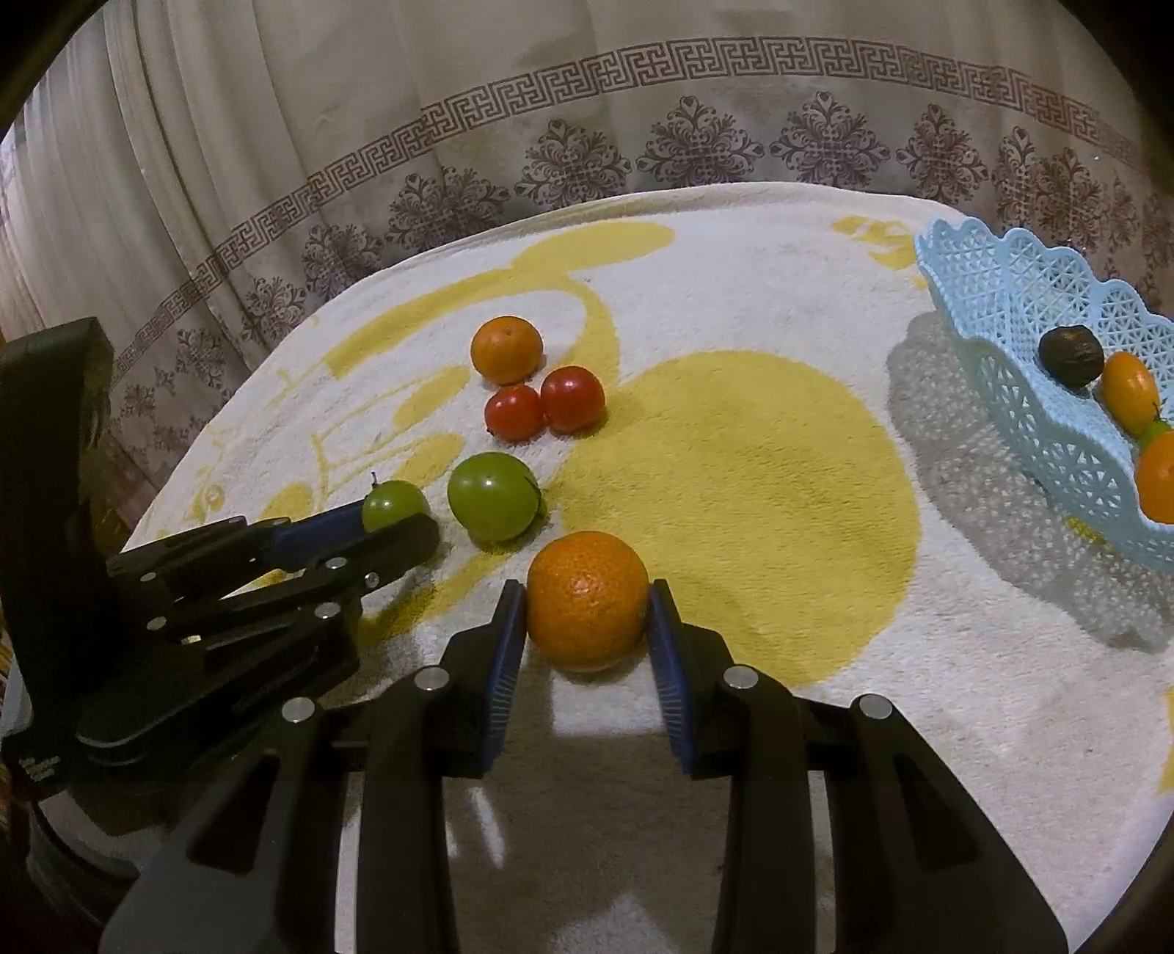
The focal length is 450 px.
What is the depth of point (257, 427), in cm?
31.7
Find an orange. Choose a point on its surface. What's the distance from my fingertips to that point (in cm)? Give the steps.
Where the fingertips would meet: pixel (585, 606), depth ≈ 12.9 cm
Orange: pixel (585, 581), depth ≈ 10.8 cm
Forward = object depth - fingertip depth = 10.8 - 12.9 = -2.1 cm
Right of the fingertips ≈ 0.0 cm
Down from the fingertips ≈ -1.2 cm
Total distance = √(forward² + right² + down²) = √((-2.1)² + 0.0² + (-1.2)²) = 2.4 cm
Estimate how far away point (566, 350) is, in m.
0.254
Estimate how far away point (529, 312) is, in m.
0.297
